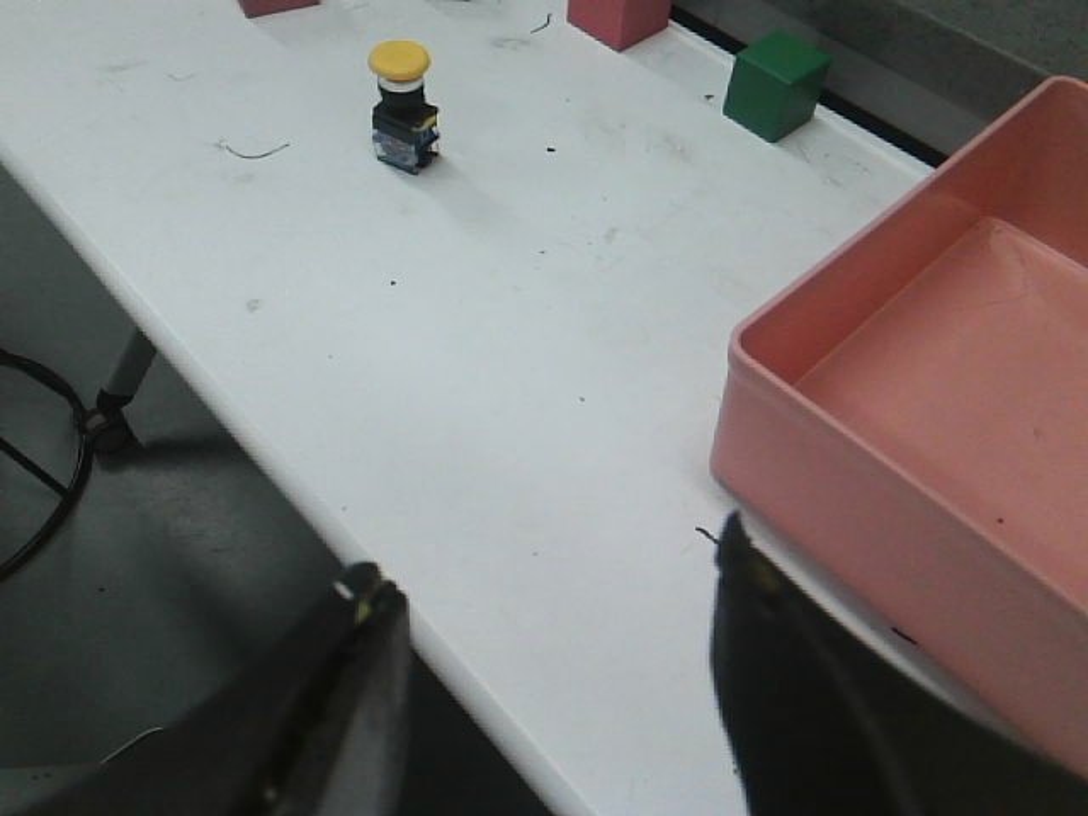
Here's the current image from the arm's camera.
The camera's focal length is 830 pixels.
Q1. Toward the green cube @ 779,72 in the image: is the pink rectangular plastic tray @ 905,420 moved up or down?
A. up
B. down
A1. A

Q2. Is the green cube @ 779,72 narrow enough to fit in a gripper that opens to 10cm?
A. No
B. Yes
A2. B

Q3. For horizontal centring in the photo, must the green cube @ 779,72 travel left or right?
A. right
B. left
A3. B

